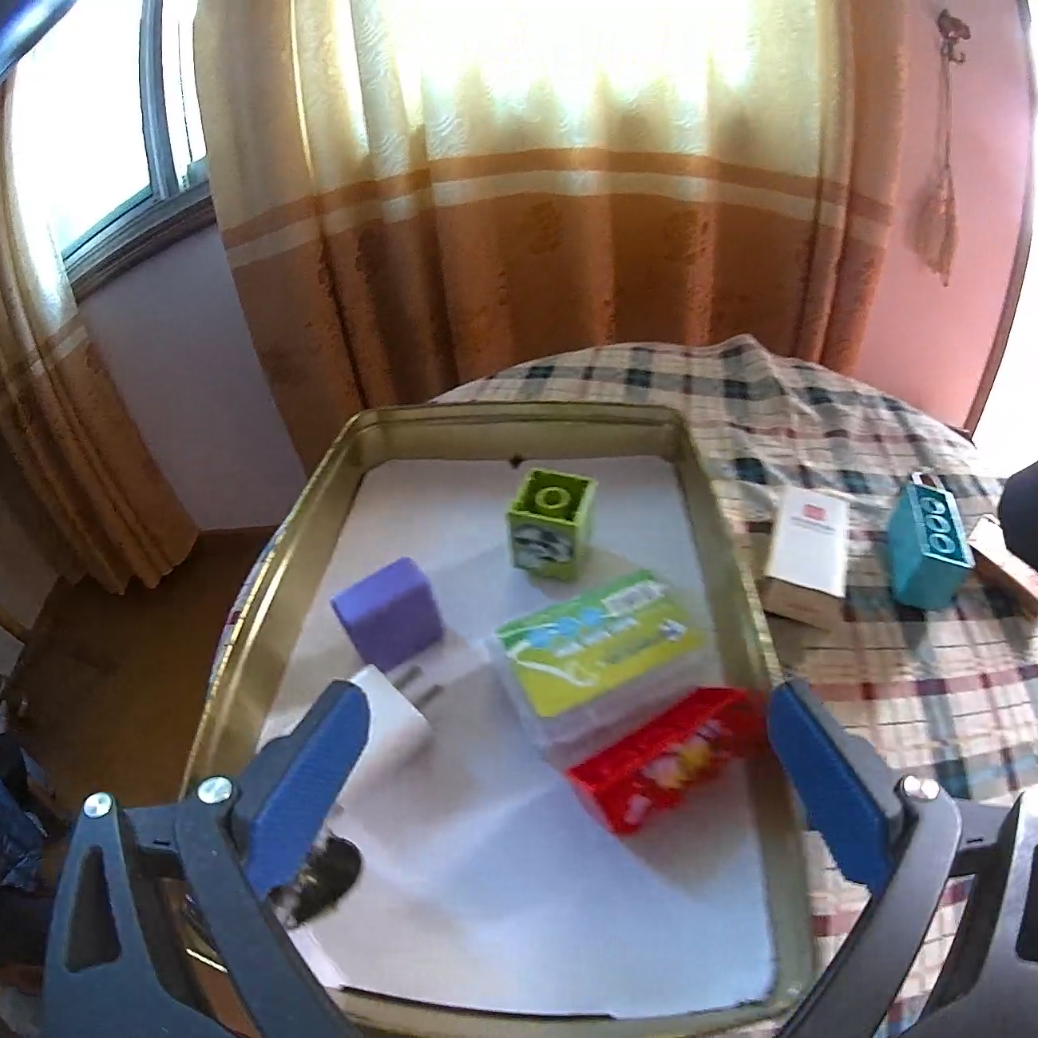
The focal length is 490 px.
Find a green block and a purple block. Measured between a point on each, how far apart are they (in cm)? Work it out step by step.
Green block: pixel (551, 509), depth ≈ 21.0 cm
Purple block: pixel (387, 614), depth ≈ 17.8 cm
Offset in the image plane ≈ 7.5 cm
Depth offset = 21.0 - 17.8 = 3.2 cm
Distance = sqrt(offset in the image plane^2 + depth offset^2) = sqrt(7.5^2 + 3.2^2) = 8.2 cm
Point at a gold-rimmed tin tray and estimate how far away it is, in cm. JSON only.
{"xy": [547, 433], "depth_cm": 28.3}
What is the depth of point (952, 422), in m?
0.84
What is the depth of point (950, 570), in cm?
19.1
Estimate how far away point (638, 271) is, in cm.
59.1
